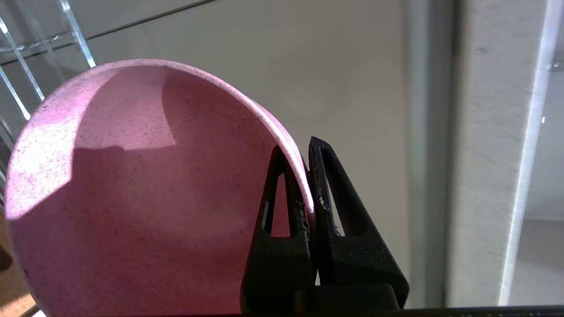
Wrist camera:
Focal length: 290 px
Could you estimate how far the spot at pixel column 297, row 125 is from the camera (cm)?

approx. 24.5 cm

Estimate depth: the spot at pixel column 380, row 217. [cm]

approx. 25.8 cm

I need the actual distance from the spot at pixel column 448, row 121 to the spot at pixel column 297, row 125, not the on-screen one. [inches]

approx. 4.5 in

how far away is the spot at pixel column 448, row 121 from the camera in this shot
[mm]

approx. 210 mm

